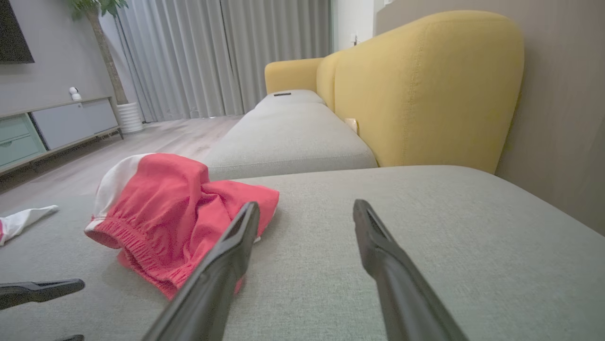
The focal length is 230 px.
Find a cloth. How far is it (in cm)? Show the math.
Position in the image: (164, 212)
Edges: (154, 285), (200, 163)
Apparent span = sqrt((200 - 154)^2 + (285 - 163)^2) = 130 px
Real span ≈ 13.5 cm
Distance = focal length * real span / apparent span = 230 * 13.5 / 130 = 23.9 cm
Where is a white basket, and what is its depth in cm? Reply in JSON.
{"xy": [131, 123], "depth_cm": 297.6}
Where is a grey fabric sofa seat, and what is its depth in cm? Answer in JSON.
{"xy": [270, 126], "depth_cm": 94.1}
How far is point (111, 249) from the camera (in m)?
0.285
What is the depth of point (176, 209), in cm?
24.4
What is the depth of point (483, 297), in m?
0.202
